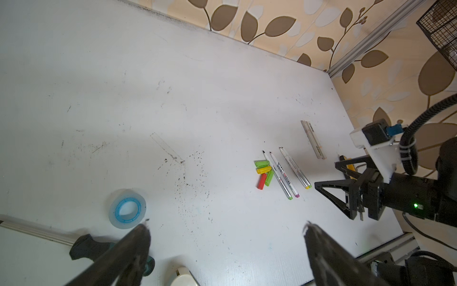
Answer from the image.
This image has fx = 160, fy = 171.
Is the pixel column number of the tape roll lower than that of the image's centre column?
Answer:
yes
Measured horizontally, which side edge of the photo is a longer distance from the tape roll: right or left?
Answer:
right
